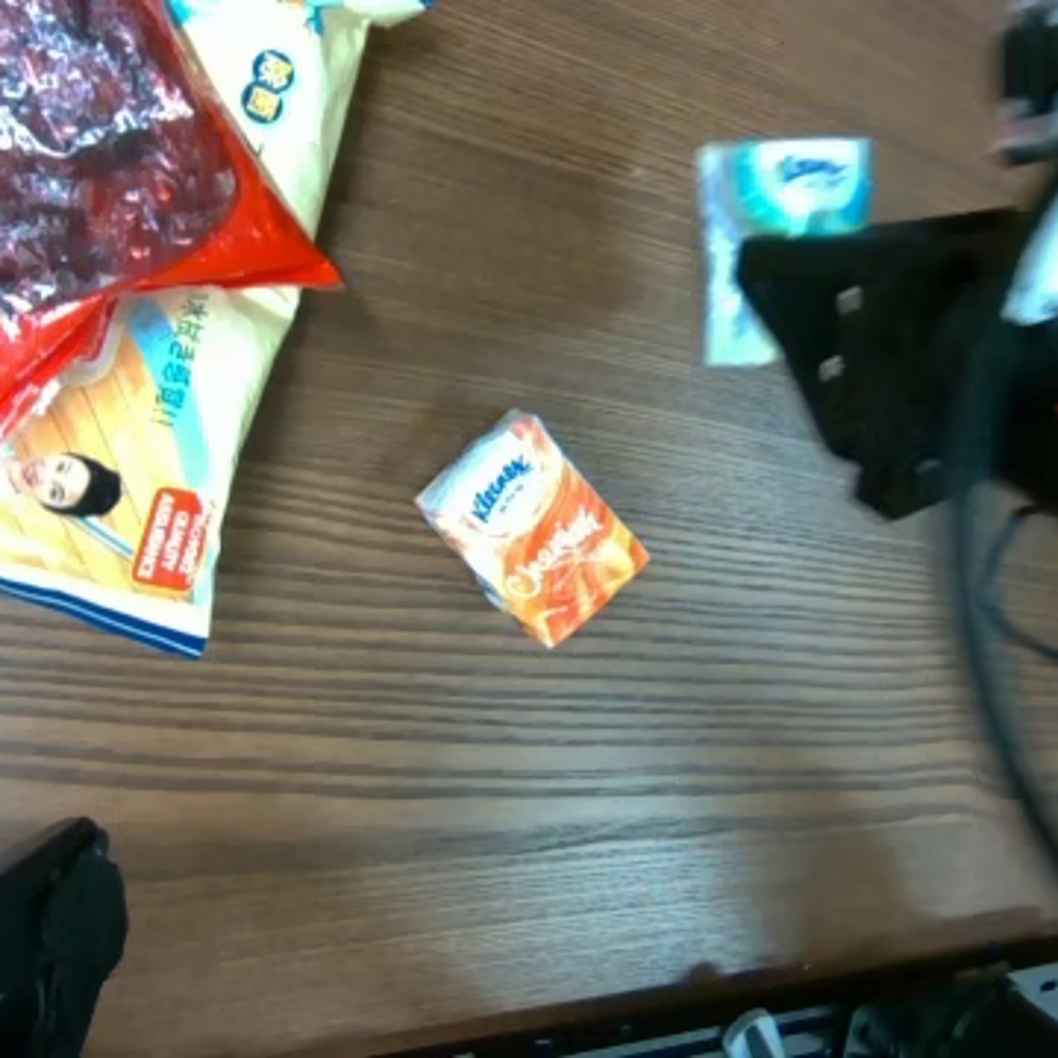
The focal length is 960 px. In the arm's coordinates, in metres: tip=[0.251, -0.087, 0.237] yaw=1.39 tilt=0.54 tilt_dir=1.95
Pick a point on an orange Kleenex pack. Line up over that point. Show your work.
Orange Kleenex pack: pixel (515, 509)
Going straight down, the gripper lands at: (249, 508)
Gap right in the image ≈ 0.084 m
Gap up in the image ≈ -0.001 m
Image right, in the arm's axes = (cos(yaw), sin(yaw)) = (cos(1.39), sin(1.39)) = (0.180, 0.984)
Image up, in the arm's axes = (-sin(yaw), cos(yaw)) = (-0.984, 0.180)
Move = gap right × image right + gap up × image up = 0.084 × (0.180, 0.984) + (-0.001) × (-0.984, 0.180) = (0.016, 0.082) m
Target = tip + move = (0.251, -0.087) + (0.016, 0.082) = (0.267, -0.005) m
Distance to move = √(0.016² + 0.082²) = 0.084 m
Lined up already (within 0.02 m)? 0.084 ≥ 0.02, so no
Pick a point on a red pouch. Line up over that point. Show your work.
Red pouch: pixel (13, 142)
Going straight down, the gripper lands at: (249, 508)
Gap right in the image ≈ -0.057 m
Gap up in the image ≈ 0.099 m
Image right, in the arm's axes = (cos(yaw), sin(yaw)) = (cos(1.39), sin(1.39)) = (0.180, 0.984)
Image up, in the arm's axes = (-sin(yaw), cos(yaw)) = (-0.984, 0.180)
Move = gap right × image right + gap up × image up = -0.057 × (0.180, 0.984) + 0.099 × (-0.984, 0.180) = (-0.108, -0.038) m
Target = tip + move = (0.251, -0.087) + (-0.108, -0.038) = (0.143, -0.125) m
Distance to move = √((-0.108)² + (-0.038)²) = 0.114 m
Lined up already (within 0.02 m)? 0.114 ≥ 0.02, so no
